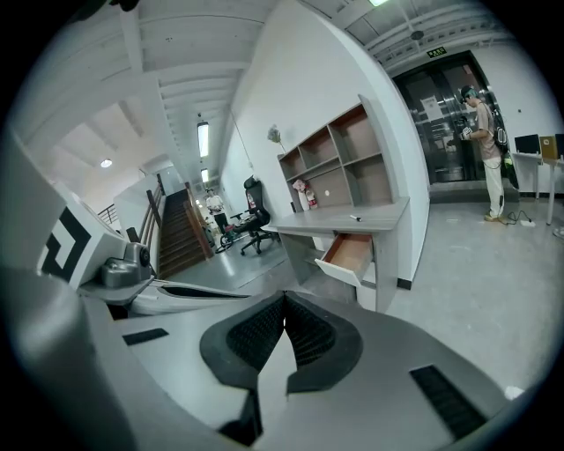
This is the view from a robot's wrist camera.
Q1. I'd like to know how much farther the spot at (214,226) is than the spot at (347,280) from where the camera is. Measure in m.
A1. 3.29

Q2. What's the depth to the spot at (198,234)? Measure in m.
A2. 2.42

Q3. Which would the camera see as farther away: the spot at (217,206) or the spot at (392,133)?
A3. spot at (217,206)

Q4. Quick one: depth of the spot at (177,217)? Measure in m.
A4. 3.40

Q5. In this photo, does the spot at (163,229) lie less than 6 meters from the point the shot was taken from?
A5. Yes.

